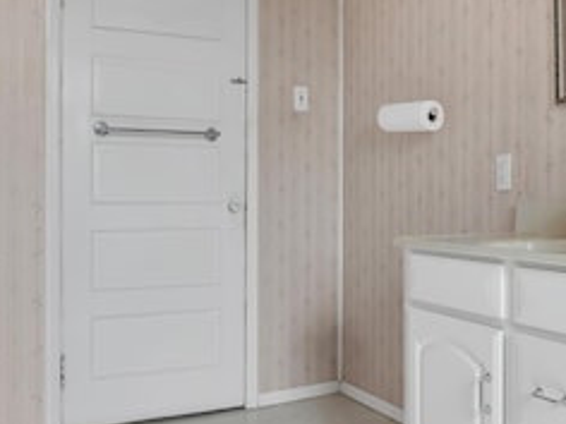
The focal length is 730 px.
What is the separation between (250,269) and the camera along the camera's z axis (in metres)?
3.35

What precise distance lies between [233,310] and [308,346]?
0.43 metres

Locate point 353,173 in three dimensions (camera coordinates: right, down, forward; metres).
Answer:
(0.34, -0.19, 3.45)

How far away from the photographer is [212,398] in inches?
131

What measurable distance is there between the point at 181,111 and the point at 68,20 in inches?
23.1

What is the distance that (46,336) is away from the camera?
2.59 m

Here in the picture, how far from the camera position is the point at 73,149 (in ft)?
9.95

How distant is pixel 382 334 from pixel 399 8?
142 cm

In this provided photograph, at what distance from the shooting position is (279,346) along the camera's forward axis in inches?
136

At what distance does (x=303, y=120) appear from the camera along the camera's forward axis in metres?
3.45

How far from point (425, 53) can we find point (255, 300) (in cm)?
133

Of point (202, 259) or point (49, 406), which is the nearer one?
point (49, 406)

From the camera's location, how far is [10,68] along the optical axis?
8.21 feet

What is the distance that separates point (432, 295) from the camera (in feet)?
6.75

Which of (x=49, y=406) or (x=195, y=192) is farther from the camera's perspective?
(x=195, y=192)

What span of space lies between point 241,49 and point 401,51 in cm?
74

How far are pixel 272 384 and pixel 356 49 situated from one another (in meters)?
1.62

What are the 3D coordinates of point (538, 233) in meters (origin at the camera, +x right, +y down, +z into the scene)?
(0.81, 0.07, 2.27)

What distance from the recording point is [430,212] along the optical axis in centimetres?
290

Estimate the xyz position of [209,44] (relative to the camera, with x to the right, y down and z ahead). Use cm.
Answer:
(-32, -75, 325)
